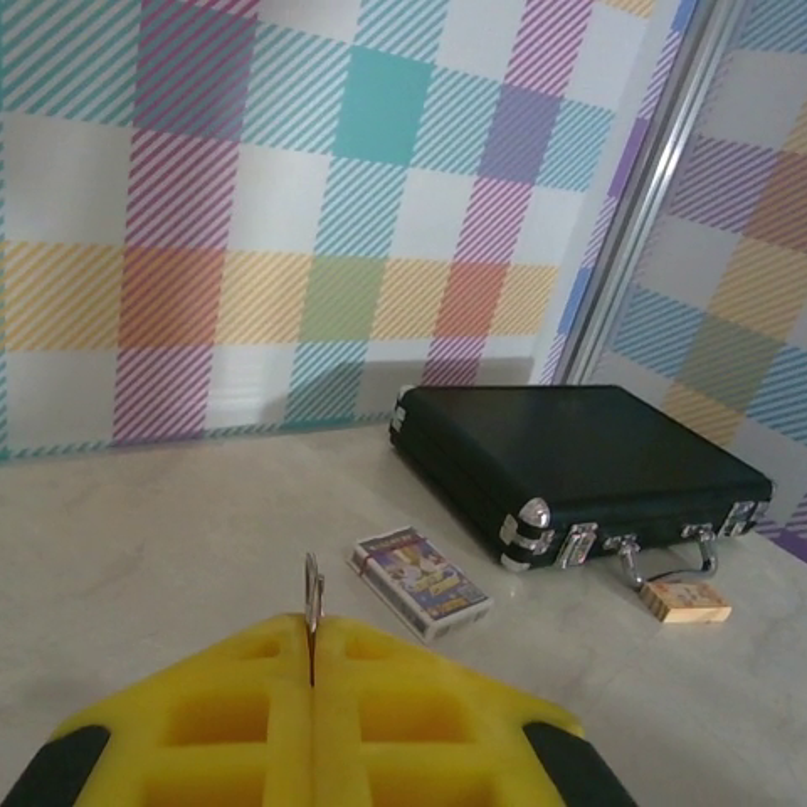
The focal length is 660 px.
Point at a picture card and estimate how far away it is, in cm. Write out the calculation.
Position in the image: (421, 580)
Edge pixels: (374, 536), (460, 623)
Size in pixels = sqrt((460 - 374)^2 + (623 - 536)^2) = 122 px
True size: about 8.8 cm
Depth = focal length * true size / size in pixels = 660 * 8.8 / 122 = 47.6 cm
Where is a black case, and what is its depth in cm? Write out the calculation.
Position in the image: (569, 461)
Edge pixels: (422, 474), (773, 481)
Size in pixels = sqrt((773 - 422)^2 + (481 - 474)^2) = 351 px
True size: about 32.0 cm
Depth = focal length * true size / size in pixels = 660 * 32.0 / 351 = 60.2 cm
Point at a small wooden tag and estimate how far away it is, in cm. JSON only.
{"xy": [686, 599], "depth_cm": 49.7}
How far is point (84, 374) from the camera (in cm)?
55.0
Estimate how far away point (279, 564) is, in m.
0.47
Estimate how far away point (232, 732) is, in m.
0.07
